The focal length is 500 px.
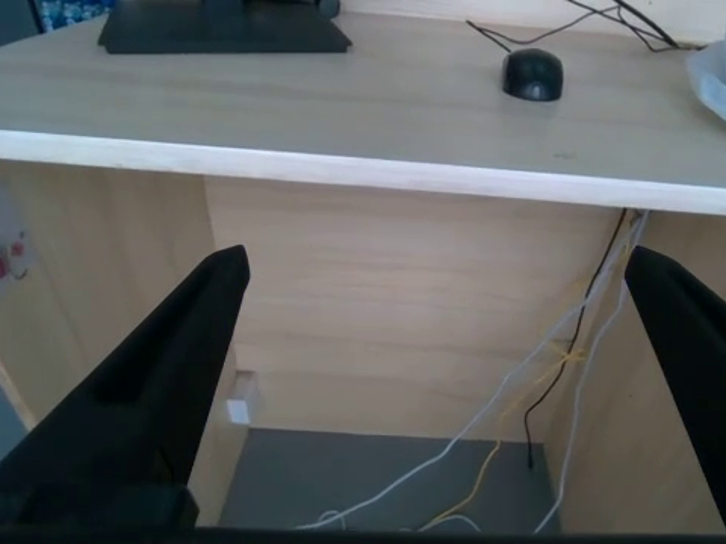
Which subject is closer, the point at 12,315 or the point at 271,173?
the point at 271,173

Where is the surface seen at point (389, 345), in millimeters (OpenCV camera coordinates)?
(54, 154, 1018)

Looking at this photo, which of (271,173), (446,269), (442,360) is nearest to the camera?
(271,173)

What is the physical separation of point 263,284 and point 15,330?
503 mm

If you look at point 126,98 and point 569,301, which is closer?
point 126,98

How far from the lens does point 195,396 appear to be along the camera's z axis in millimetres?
99

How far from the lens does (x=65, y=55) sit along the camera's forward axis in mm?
429

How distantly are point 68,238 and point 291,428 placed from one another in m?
0.84

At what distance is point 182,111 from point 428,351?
77.5 cm

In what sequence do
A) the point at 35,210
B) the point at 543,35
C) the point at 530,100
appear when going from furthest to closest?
the point at 543,35, the point at 35,210, the point at 530,100

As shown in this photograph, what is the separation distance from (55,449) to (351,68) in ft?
1.39

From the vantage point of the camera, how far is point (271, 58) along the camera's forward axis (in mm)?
457

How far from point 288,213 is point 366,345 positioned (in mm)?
343

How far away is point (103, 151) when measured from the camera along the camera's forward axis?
296mm

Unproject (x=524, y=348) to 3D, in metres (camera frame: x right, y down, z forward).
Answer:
(0.331, 0.158, 0.986)

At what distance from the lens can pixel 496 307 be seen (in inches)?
36.59

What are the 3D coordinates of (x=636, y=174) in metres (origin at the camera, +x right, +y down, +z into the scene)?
(0.166, -0.059, 0.285)

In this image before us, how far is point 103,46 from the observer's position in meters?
0.44

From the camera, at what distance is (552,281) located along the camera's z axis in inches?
34.66

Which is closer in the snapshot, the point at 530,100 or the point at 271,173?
the point at 271,173

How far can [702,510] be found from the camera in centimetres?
59.8

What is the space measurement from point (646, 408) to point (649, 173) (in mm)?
586

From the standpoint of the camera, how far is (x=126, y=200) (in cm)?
58.6
